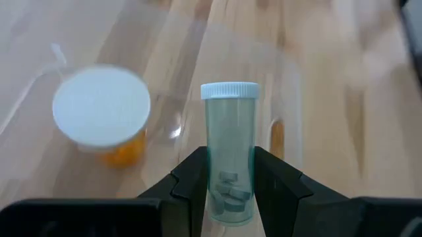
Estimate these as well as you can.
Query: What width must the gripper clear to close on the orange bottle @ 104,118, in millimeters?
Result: 46 mm.
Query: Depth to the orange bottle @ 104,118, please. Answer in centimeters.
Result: 11 cm.
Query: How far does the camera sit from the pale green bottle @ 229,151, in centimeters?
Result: 9 cm.
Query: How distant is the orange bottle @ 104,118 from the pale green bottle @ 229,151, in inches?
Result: 3 in.
